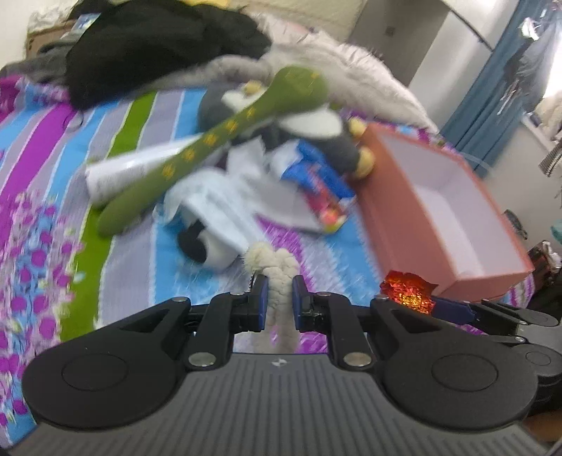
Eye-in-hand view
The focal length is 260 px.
* **the point at (452, 222) or the point at (367, 319) nearer camera:** the point at (367, 319)
* **the point at (107, 187) z distance from camera:** 0.29 m
* **the point at (95, 184) observed depth:** 0.28 m
* **the point at (219, 24) rearward offset from the point at (92, 278):** 0.30 m
* **depth to the point at (407, 292):** 0.19 m
* **distance between the point at (107, 187) and the point at (407, 292):** 0.36 m
